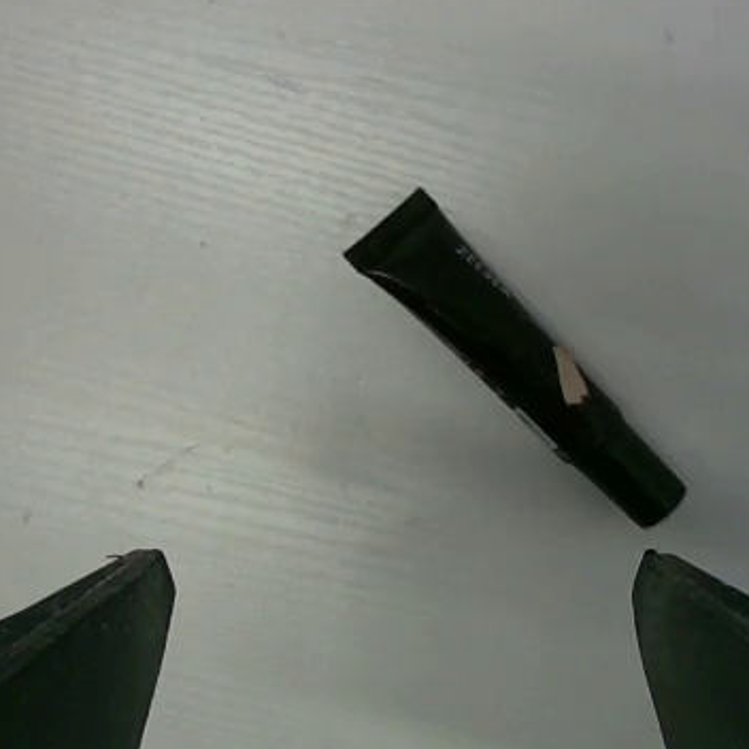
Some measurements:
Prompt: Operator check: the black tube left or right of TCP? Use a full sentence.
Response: To line up with the black tube, the gripper must shift right.

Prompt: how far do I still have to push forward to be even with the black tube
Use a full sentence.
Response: Projected onto the approach axis, the distance from the fingertips to the black tube comes to 2.6 inches.

